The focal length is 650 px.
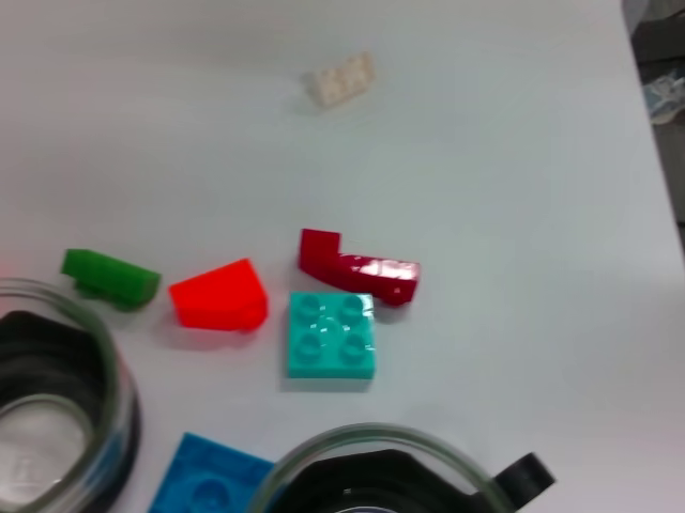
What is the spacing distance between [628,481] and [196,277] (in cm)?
16.6

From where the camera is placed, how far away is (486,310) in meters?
0.256

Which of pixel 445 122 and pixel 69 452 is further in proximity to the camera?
pixel 445 122

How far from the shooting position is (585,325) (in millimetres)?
255

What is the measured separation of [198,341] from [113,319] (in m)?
0.033

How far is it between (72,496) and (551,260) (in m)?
0.196

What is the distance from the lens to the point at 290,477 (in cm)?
19.3

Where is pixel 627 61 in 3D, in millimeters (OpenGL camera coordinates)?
(152, 104, -342)

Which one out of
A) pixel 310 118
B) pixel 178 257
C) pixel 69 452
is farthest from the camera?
pixel 310 118

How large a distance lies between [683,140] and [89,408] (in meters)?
0.808

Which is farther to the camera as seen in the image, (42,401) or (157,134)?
(157,134)

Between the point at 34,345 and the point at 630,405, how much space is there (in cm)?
21.0

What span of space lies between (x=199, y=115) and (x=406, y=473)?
0.191 m

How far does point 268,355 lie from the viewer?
240mm

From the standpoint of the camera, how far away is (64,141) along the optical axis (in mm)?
290

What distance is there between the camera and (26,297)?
220 mm

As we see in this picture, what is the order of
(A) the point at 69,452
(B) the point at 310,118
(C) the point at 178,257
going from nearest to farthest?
(A) the point at 69,452 < (C) the point at 178,257 < (B) the point at 310,118

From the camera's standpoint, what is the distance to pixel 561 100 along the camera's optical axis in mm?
323

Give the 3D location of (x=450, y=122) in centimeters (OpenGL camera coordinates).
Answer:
(5.5, 6.6, -31.1)

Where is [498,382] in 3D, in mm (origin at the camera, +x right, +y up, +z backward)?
(60, -44, -240)

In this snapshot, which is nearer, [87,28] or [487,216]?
[487,216]

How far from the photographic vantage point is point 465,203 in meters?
0.284

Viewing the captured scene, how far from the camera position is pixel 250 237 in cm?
26.8
